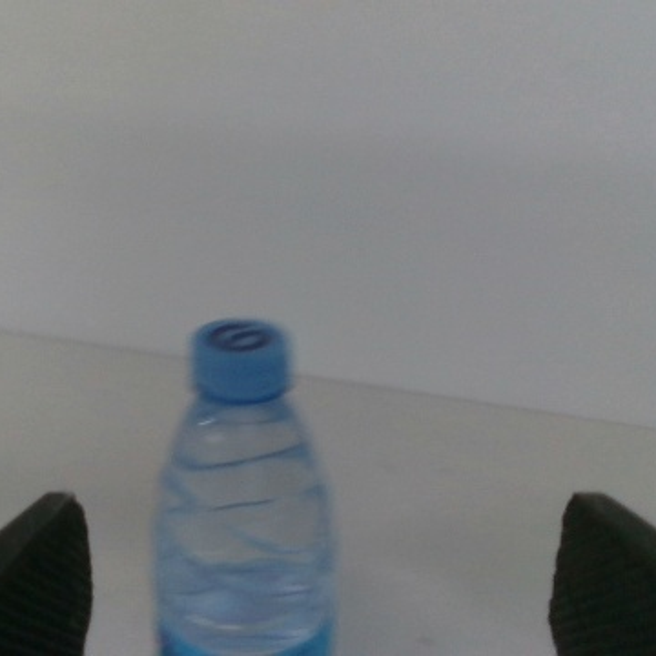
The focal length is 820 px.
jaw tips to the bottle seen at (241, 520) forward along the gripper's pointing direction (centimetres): 10.9
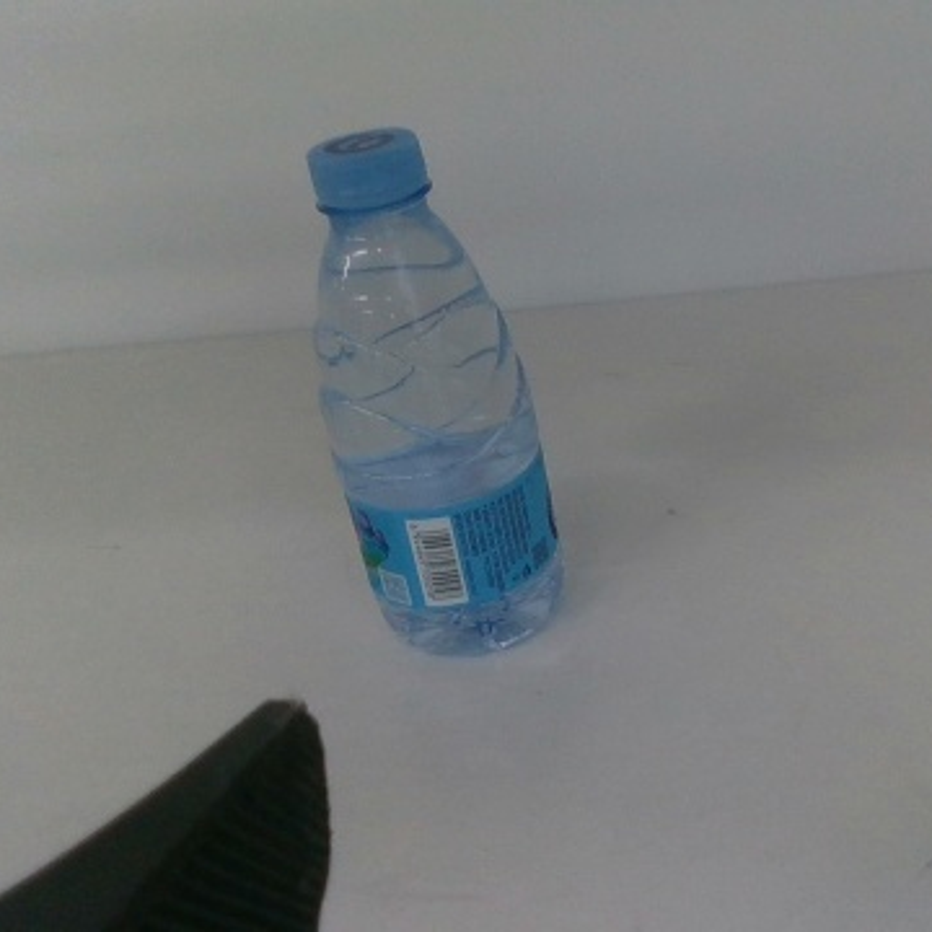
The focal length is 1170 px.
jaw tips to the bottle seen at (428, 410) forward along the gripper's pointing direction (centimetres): 22.4
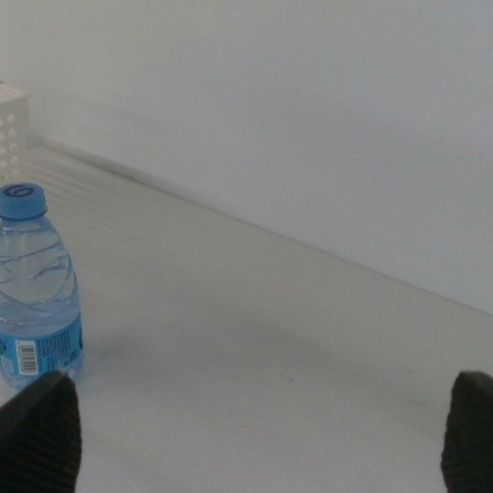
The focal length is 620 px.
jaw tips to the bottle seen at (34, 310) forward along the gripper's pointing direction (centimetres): 29.6
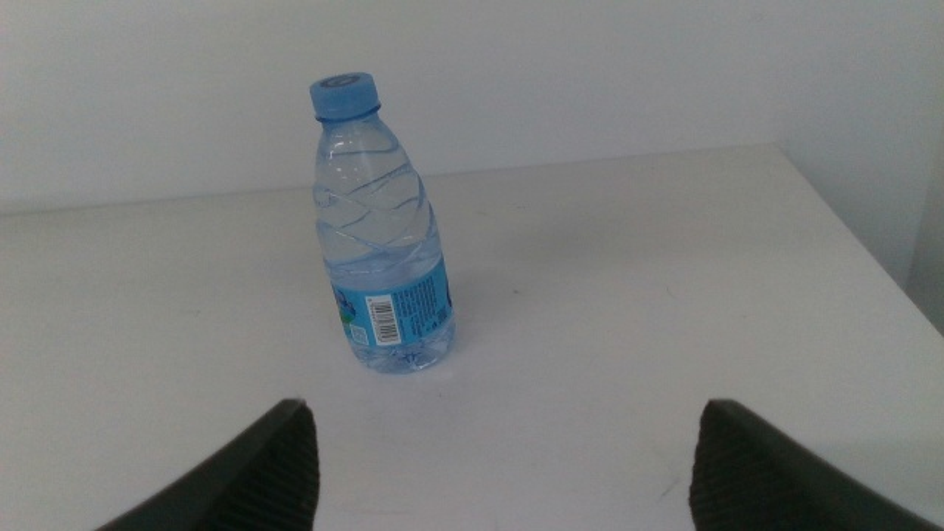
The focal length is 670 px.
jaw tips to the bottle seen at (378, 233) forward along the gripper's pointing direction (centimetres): 22.4
